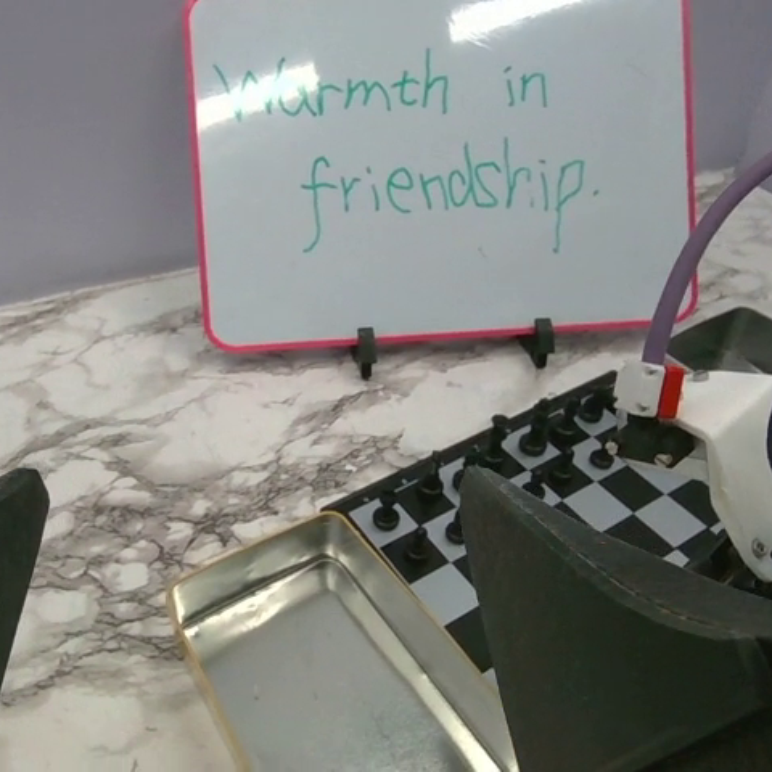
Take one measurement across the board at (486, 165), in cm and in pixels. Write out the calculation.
Real size ~ 41.4 cm
Opposite edges: (195, 176), (690, 159)
Size in pixels = sqrt((690 - 195)**2 + (176 - 159)**2) = 495 px
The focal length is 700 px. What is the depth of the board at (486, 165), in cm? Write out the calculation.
Distance from the camera = focal length * real size / size in pixels = 700 * 41.4 / 495 = 58.5 cm
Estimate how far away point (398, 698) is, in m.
0.377
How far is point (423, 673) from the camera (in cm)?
38.7
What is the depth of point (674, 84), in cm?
57.5
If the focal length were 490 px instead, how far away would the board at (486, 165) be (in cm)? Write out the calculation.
Distance from the camera = focal length * real size / size in pixels = 490 * 41.4 / 495 = 41.0 cm
